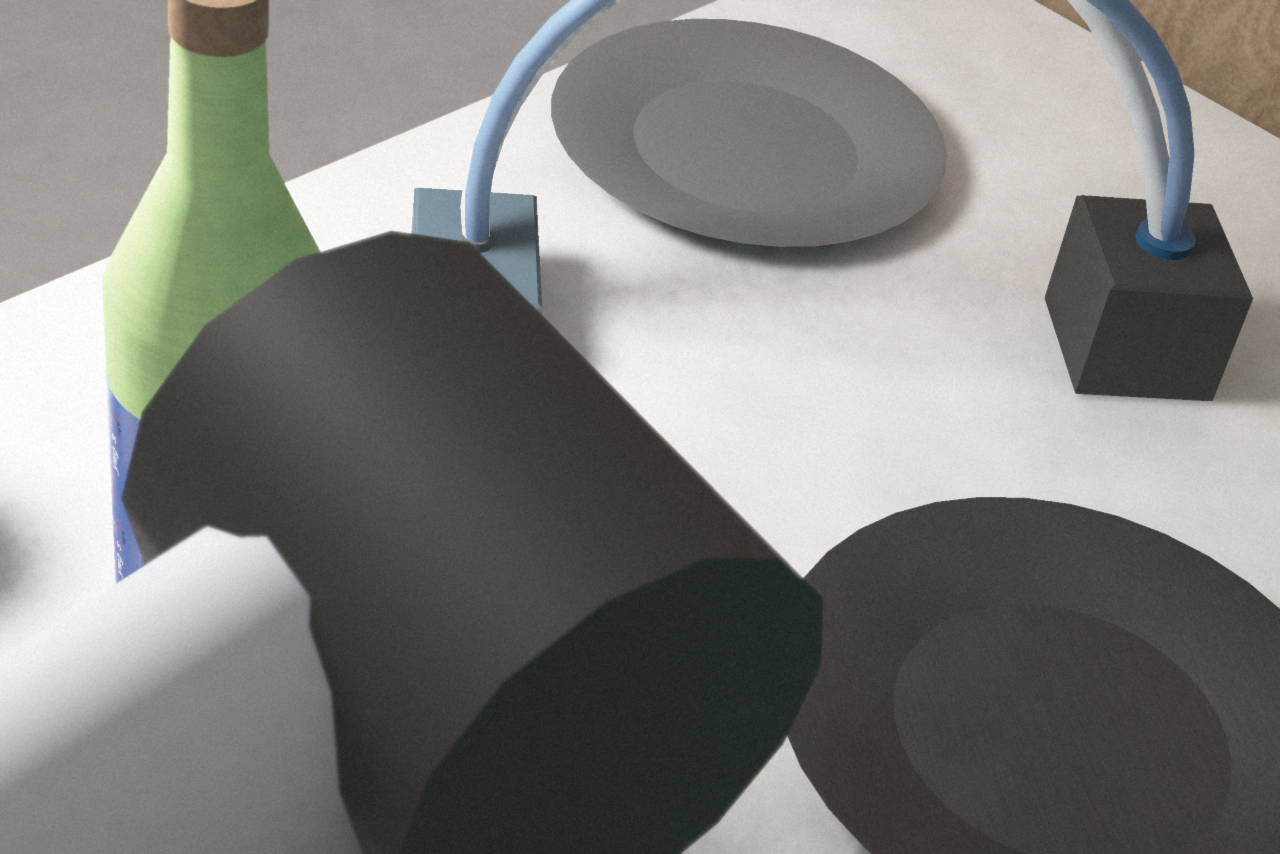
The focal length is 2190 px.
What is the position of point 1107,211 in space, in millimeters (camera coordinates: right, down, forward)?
(223, -103, 1042)

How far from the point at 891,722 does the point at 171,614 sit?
524mm

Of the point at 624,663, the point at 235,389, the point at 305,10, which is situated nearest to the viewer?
the point at 624,663

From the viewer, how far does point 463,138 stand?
1137 mm

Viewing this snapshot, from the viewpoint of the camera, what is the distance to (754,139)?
45.82 inches

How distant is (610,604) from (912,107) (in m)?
0.868

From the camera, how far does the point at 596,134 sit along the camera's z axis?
1135mm

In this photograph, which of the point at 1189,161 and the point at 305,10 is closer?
the point at 1189,161

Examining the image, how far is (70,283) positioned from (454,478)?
2.228 ft

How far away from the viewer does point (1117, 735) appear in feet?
2.873

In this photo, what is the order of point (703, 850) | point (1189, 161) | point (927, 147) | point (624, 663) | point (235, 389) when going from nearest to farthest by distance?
point (624, 663) < point (235, 389) < point (703, 850) < point (1189, 161) < point (927, 147)

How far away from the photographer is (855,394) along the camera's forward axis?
102.2 cm

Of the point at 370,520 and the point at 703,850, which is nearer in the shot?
the point at 370,520

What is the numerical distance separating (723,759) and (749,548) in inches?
2.20

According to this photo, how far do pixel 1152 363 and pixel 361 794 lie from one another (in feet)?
2.379

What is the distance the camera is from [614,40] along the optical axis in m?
1.198

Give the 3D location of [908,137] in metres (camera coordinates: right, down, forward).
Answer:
(0.143, -0.155, 1.168)

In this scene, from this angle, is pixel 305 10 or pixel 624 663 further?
pixel 305 10

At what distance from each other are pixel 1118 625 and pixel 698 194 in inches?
13.02

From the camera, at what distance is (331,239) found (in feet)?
3.476

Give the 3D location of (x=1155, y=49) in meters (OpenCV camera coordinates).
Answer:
(0.220, -0.161, 0.932)

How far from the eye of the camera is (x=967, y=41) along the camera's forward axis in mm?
1276

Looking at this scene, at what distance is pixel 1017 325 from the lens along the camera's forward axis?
3.534ft
